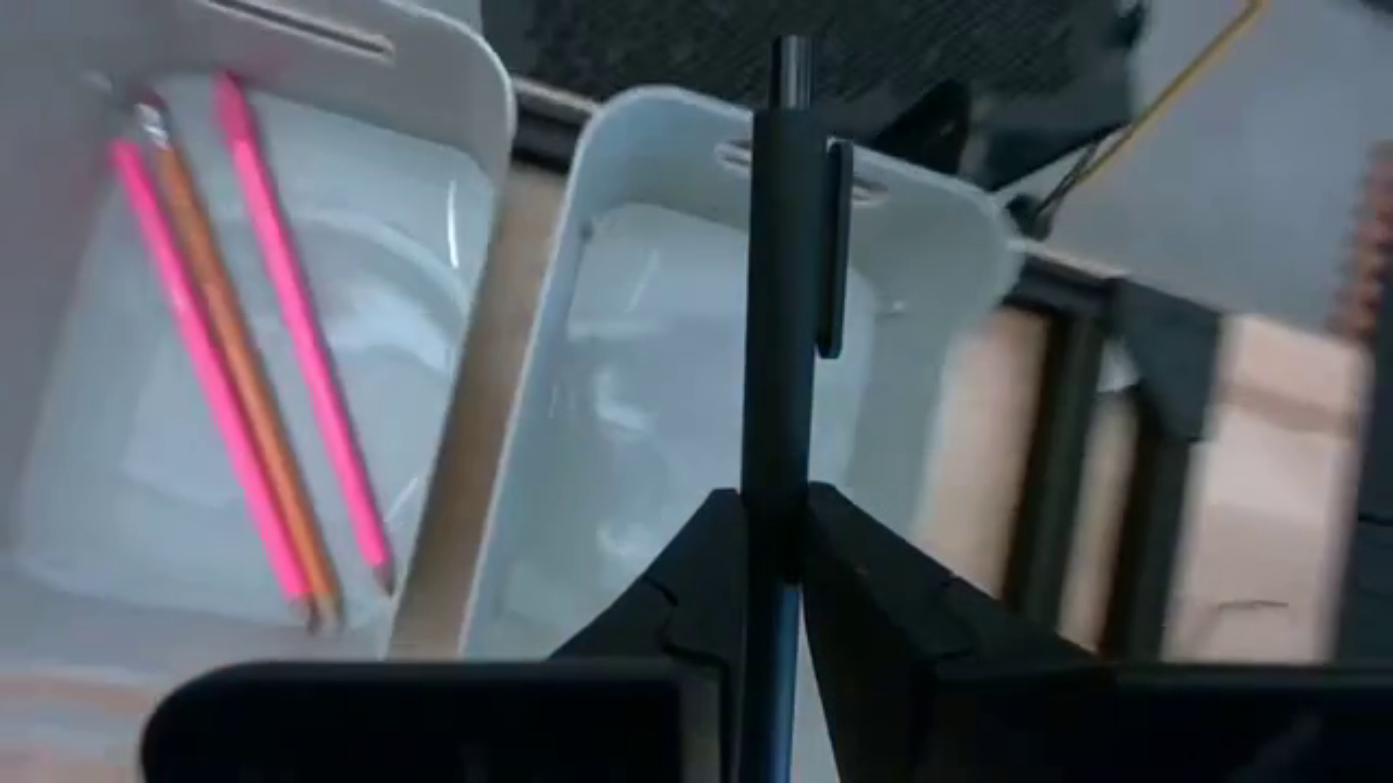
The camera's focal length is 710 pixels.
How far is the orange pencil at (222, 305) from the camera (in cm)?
23.7
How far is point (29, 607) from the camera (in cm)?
21.9
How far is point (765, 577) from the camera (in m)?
0.092
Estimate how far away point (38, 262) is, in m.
0.211
